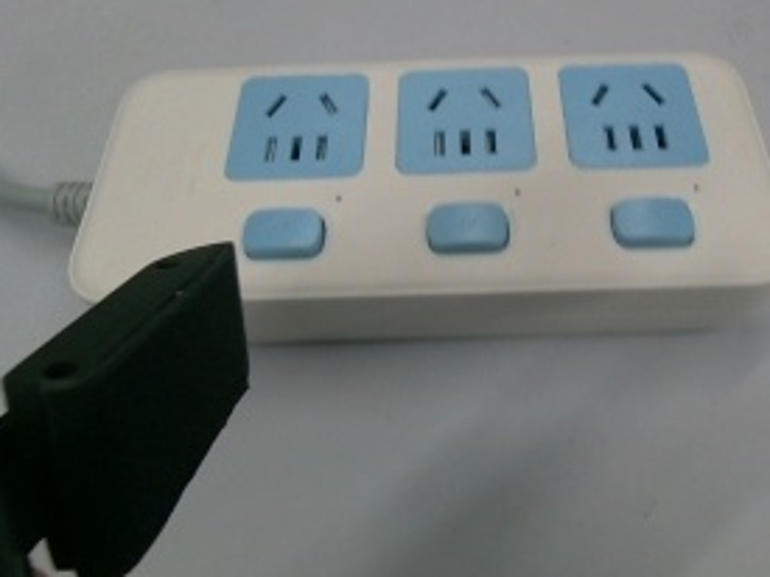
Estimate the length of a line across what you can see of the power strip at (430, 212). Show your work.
Actual span ≈ 7.3 cm
Edges: (426, 62), (435, 333)
Span in pixels = √((435 - 426)² + (333 - 62)²) = 271 px
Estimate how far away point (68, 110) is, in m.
0.20
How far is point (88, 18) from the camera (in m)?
0.22
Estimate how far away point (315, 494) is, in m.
0.14
